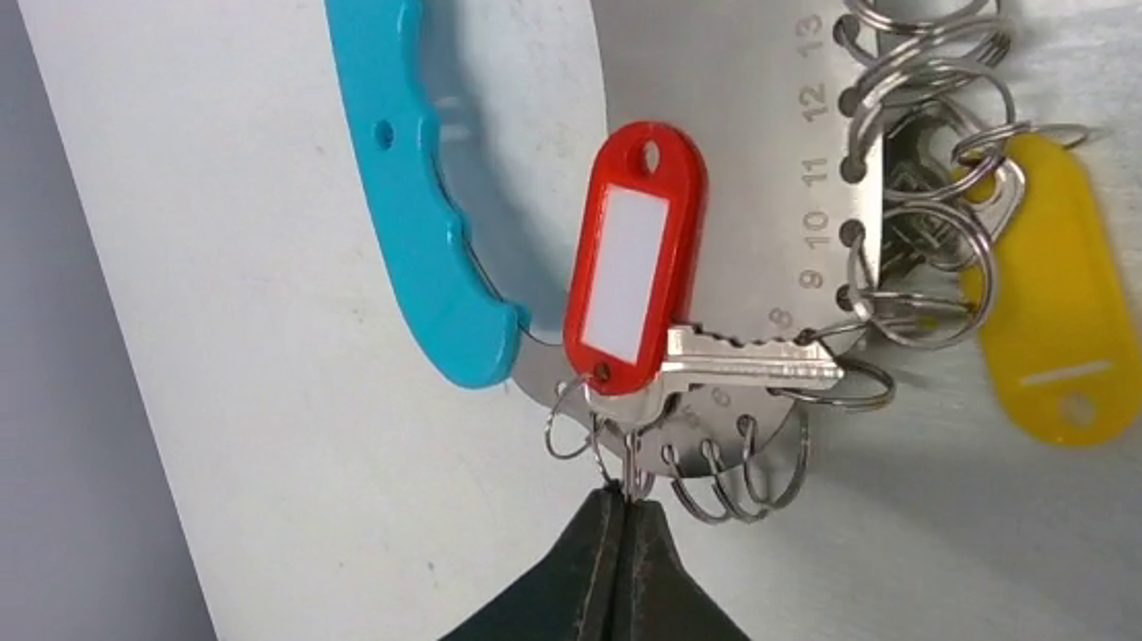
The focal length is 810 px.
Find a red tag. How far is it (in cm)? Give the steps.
Location: (633, 268)
Edge pixels: (612, 393), (660, 124)
Size in pixels = √((660 - 612)² + (393 - 124)²) = 273 px
Real size ≈ 4.5 cm
Distance = focal length · real size / size in pixels = 810 · 4.5 / 273 = 13.4 cm
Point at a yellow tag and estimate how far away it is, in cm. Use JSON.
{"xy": [1060, 341], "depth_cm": 12.3}
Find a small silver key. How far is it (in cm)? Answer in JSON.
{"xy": [697, 359], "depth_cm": 13.5}
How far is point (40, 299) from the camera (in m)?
0.368
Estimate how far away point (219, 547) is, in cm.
37.6
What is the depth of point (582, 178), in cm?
17.3
